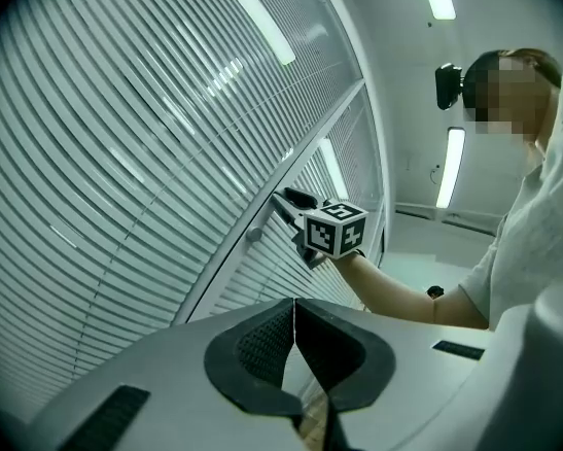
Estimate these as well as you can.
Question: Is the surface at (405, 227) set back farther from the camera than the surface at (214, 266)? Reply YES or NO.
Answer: YES.

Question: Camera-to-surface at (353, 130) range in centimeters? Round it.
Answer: 74

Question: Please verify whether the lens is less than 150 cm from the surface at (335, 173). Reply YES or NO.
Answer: YES.

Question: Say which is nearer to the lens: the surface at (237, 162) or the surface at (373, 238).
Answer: surface at (237, 162)

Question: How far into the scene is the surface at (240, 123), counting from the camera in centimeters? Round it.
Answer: 30

